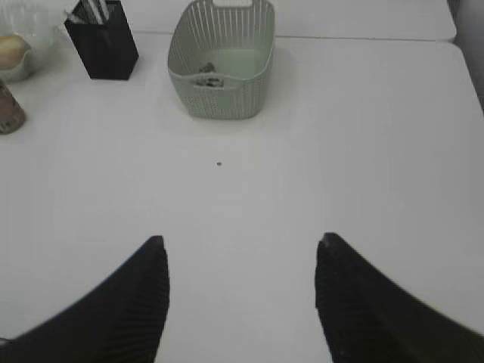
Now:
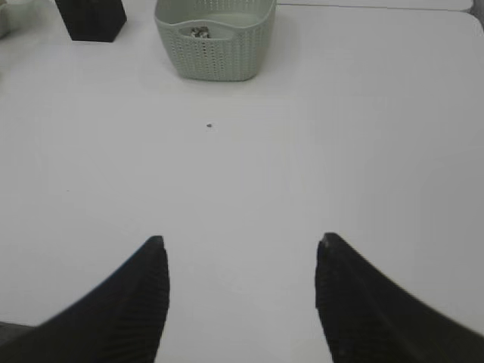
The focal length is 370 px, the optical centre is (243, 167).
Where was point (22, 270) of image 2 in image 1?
[67, 301]
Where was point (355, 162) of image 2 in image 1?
[347, 196]
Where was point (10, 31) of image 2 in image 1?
[34, 71]
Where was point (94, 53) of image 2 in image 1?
[112, 92]
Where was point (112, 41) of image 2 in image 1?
[127, 79]
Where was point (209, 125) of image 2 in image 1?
[218, 164]
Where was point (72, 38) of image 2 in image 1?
[91, 77]
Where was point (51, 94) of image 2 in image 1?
[77, 134]
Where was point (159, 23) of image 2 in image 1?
[171, 74]
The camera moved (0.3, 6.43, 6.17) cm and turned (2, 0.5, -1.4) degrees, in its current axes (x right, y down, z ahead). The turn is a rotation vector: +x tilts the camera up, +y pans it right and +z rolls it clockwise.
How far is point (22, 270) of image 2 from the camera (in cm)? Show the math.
In image 1: (67, 301)
Lens distortion: small
Corrected for the turn = (67, 301) rotated by (-2, -0.5, 1.4) degrees = (57, 312)
Disparity in y = 312 - 270 = 42 px
Pixels from centre = 312 - 167 = 145 px
Depth = (focal length * move down - pixels from centre * move ahead) / disparity = (370 * 6.43 - 145 * 6.17) / 42 = (2379.1 - 894.65) / 42 = 1484.45 / 42 = 35.3 cm
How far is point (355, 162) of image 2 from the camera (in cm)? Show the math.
In image 1: (347, 196)
Lens distortion: small
Corrected for the turn = (347, 196) rotated by (-2, -0.5, 1.4) degrees = (343, 211)
Disparity in y = 211 - 162 = 49 px
Pixels from centre = 211 - 167 = 44 px
Depth = (focal length * move down - pixels from centre * move ahead) / disparity = (370 * 6.43 - 44 * 6.17) / 49 = (2379.1 - 271.48) / 49 = 2107.62 / 49 = 43.0 cm
